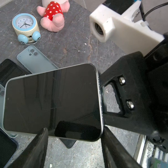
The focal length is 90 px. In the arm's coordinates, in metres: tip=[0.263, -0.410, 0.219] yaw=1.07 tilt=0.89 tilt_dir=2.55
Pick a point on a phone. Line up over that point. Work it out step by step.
Phone: at (52, 100)
Spot straight below the gripper: (73, 134)
Gap right in the picture ~ -0.024 m
Gap up in the picture ~ 0.031 m
Picture right, in the arm's axes = (cos(yaw), sin(yaw)) = (cos(1.07), sin(1.07)) = (0.480, 0.877)
Picture up, in the arm's axes = (-sin(yaw), cos(yaw)) = (-0.877, 0.480)
Move = gap right * picture right + gap up * picture up = -0.024 * (0.480, 0.877) + 0.031 * (-0.877, 0.480) = (-0.039, -0.006) m
Goal = tip + move = (0.263, -0.410) + (-0.039, -0.006) = (0.224, -0.416) m
Length of the move = sqrt((-0.039)**2 + (-0.006)**2) = 0.039 m
Lined up before moving (within 0.02 m)? 0.039 >= 0.02, so no
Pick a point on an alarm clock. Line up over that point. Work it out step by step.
Alarm clock: at (25, 27)
Spot straight below the gripper: (73, 134)
Gap right in the picture ~ -0.151 m
Gap up in the picture ~ 0.296 m
Picture right, in the arm's axes = (cos(yaw), sin(yaw)) = (cos(1.07), sin(1.07)) = (0.480, 0.877)
Picture up, in the arm's axes = (-sin(yaw), cos(yaw)) = (-0.877, 0.480)
Move = gap right * picture right + gap up * picture up = -0.151 * (0.480, 0.877) + 0.296 * (-0.877, 0.480) = (-0.332, 0.010) m
Goal = tip + move = (0.263, -0.410) + (-0.332, 0.010) = (-0.069, -0.400) m
Length of the move = sqrt((-0.332)**2 + 0.010**2) = 0.332 m
Lined up before moving (within 0.02 m)? 0.332 >= 0.02, so no
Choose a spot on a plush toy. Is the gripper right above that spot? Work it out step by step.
Plush toy: at (53, 15)
Spot straight below the gripper: (73, 134)
Gap right in the picture ~ -0.060 m
Gap up in the picture ~ 0.354 m
Picture right, in the arm's axes = (cos(yaw), sin(yaw)) = (cos(1.07), sin(1.07)) = (0.480, 0.877)
Picture up, in the arm's axes = (-sin(yaw), cos(yaw)) = (-0.877, 0.480)
Move = gap right * picture right + gap up * picture up = -0.060 * (0.480, 0.877) + 0.354 * (-0.877, 0.480) = (-0.339, 0.117) m
Goal = tip + move = (0.263, -0.410) + (-0.339, 0.117) = (-0.076, -0.293) m
Length of the move = sqrt((-0.339)**2 + 0.117**2) = 0.359 m
Lined up (within 0.02 m)? 0.359 >= 0.02, so no
